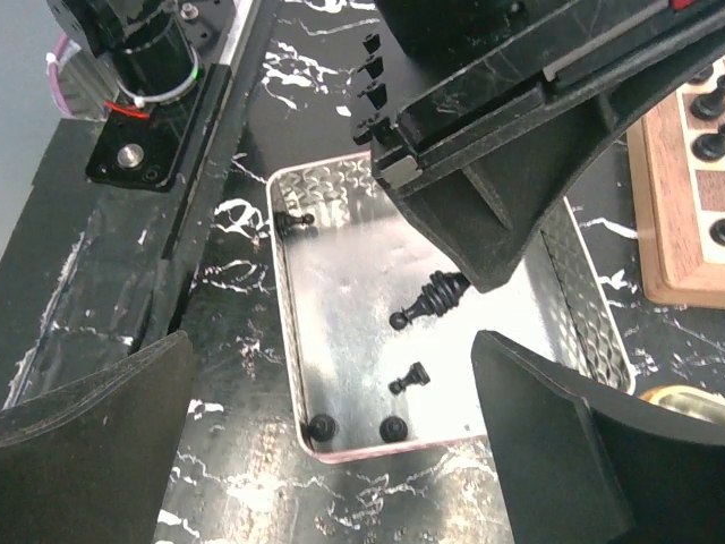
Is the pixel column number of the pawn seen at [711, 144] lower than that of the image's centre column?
No

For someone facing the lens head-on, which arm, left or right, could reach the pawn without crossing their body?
Left

